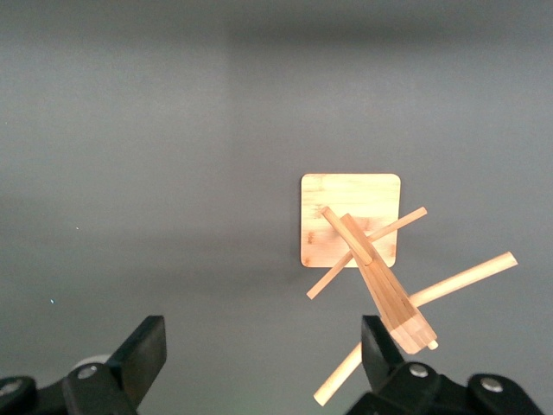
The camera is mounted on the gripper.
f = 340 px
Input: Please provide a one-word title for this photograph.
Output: Woodwork
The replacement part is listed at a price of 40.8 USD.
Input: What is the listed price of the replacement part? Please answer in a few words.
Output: 40.8 USD
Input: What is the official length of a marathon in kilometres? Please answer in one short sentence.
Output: A marathon is officially 42.195 kilometres long.
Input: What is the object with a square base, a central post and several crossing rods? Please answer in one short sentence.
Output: It is a wooden rack with pegs, resembling a mug tree.
Input: depth check: the surface at (251, 279) vs the surface at (311, 37), which is farther
Output: the surface at (251, 279)
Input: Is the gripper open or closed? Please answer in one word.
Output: Open
Input: For my depth test, please say which of the surface at (296, 253) and the rack at (367, 260) is the farther object.
Output: the surface at (296, 253)
